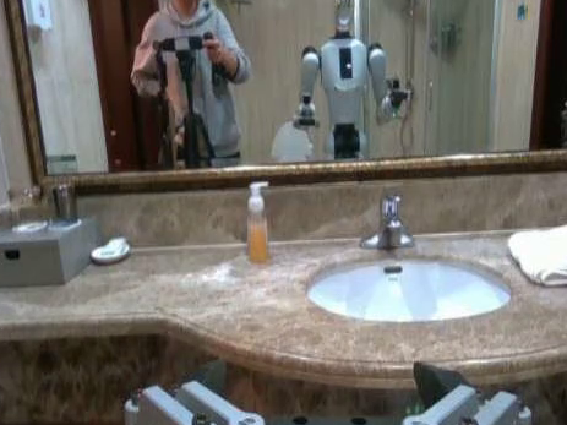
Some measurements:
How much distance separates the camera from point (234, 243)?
43 in

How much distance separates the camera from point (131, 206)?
43 in

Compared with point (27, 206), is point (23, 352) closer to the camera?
yes

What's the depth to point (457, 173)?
43 in

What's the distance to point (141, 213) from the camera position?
43 in

